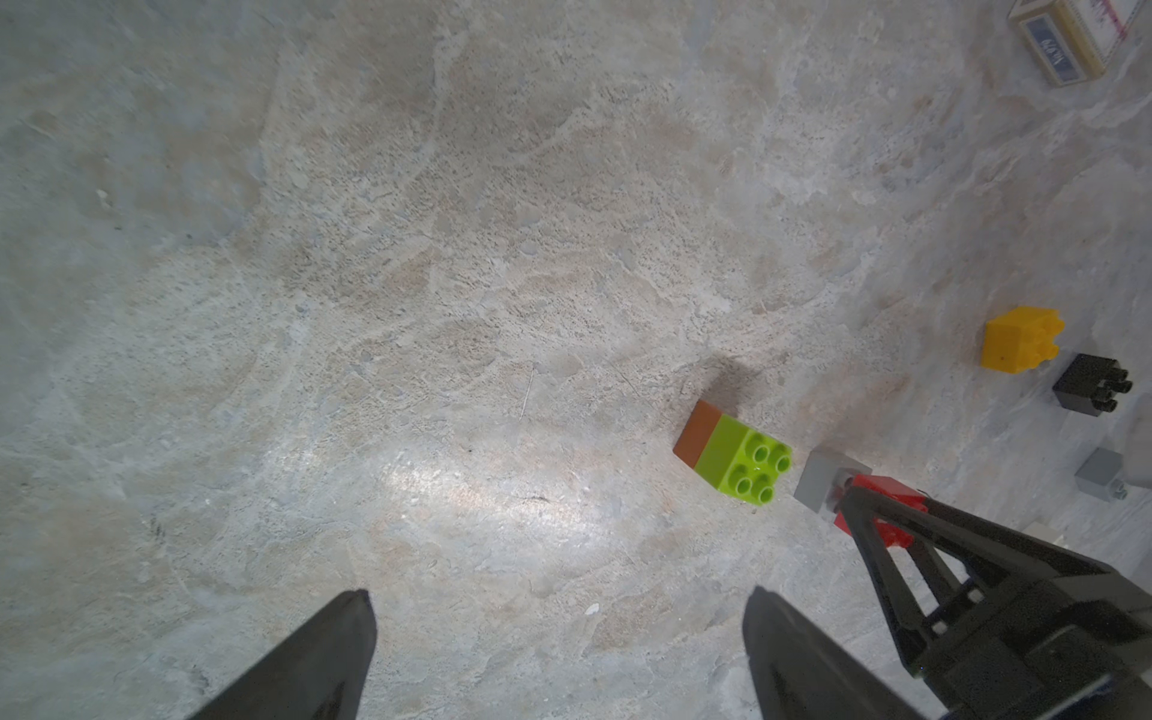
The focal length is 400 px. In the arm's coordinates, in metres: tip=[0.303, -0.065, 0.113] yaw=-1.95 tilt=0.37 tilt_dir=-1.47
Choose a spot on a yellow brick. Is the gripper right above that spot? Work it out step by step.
Yellow brick: at (1023, 341)
Where the gripper would land: (491, 432)
Error right in the image: about 0.329 m
Error up in the image: about 0.021 m
Image right, in the arm's axes = (cos(yaw), sin(yaw)) = (cos(-1.95), sin(-1.95)) = (-0.370, -0.929)
Image up, in the arm's axes = (-sin(yaw), cos(yaw)) = (0.929, -0.370)
Move = error right * image right + error up * image up = 0.329 * (-0.370, -0.929) + 0.021 * (0.929, -0.370) = (-0.102, -0.313) m
Target = tip + move = (0.303, -0.065) + (-0.102, -0.313) = (0.201, -0.378) m
Distance to move = sqrt((-0.102)^2 + (-0.313)^2) = 0.329 m
Lined up (within 0.02 m)? 0.329 >= 0.02, so no
